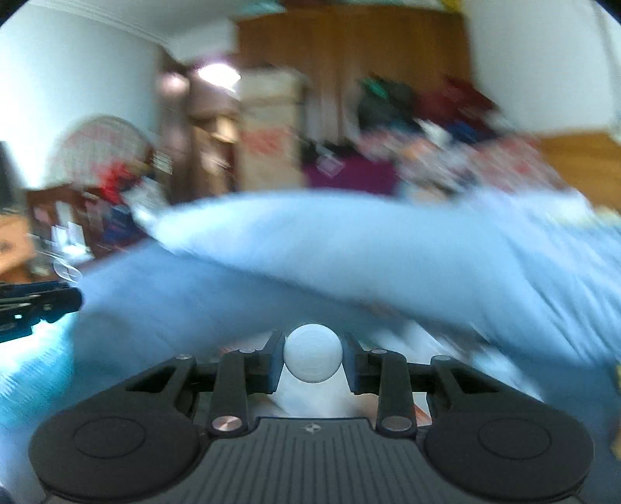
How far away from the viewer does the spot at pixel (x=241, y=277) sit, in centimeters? 80.3 cm
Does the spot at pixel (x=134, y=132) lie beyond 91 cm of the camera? Yes
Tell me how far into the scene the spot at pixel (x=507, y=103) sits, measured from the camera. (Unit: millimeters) 1292 mm
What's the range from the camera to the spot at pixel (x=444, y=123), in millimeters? 1542 mm
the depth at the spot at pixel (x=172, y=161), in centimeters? 235.6 cm
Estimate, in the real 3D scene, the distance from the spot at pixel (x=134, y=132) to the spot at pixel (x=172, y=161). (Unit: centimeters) 52.0 cm
